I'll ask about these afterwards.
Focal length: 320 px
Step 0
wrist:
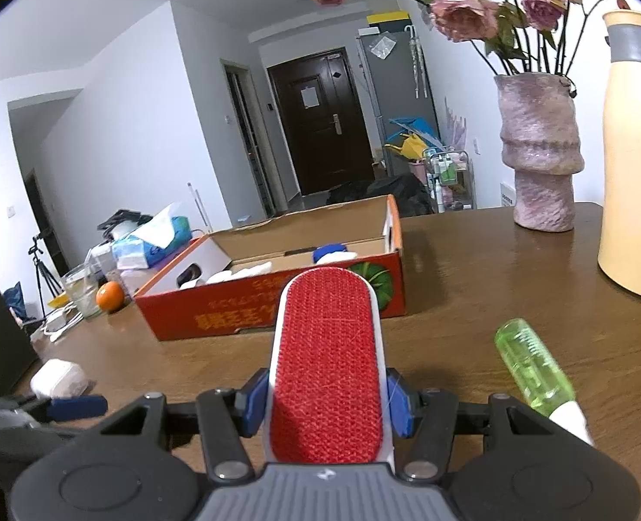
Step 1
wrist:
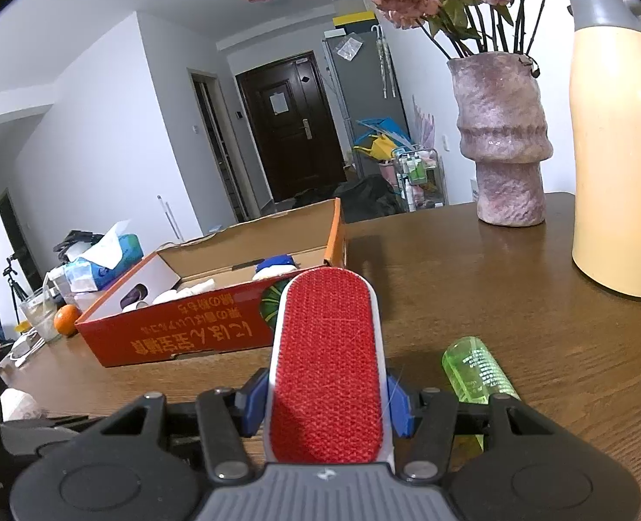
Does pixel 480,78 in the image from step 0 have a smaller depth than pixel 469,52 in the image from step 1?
no
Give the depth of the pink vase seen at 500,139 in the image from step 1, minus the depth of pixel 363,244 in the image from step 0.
-16.9 centimeters
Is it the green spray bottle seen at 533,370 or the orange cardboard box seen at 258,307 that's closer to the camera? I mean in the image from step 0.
the green spray bottle
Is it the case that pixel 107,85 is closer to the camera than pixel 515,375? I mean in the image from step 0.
no
